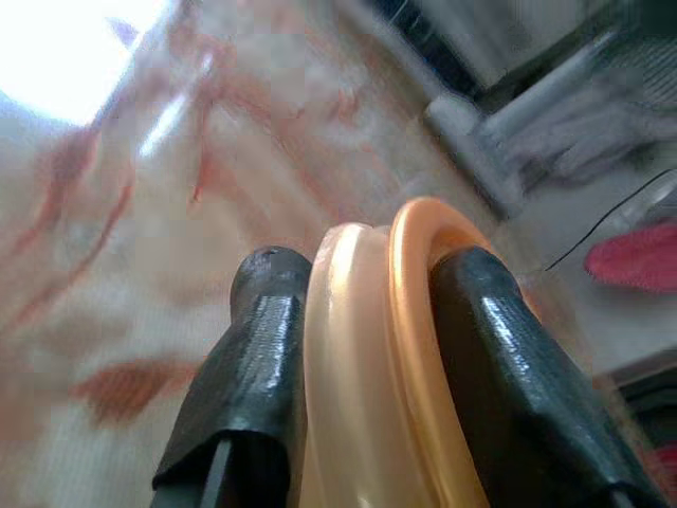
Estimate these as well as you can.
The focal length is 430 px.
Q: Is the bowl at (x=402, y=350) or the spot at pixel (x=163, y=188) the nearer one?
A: the bowl at (x=402, y=350)
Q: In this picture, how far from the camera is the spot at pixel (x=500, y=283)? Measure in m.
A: 0.076m
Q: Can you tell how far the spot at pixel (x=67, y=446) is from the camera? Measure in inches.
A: 4.0in
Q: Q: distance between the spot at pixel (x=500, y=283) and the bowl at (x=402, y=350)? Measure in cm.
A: 2.2cm
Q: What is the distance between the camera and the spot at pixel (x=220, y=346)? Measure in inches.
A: 2.7in
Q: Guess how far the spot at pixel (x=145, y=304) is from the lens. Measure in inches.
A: 5.3in
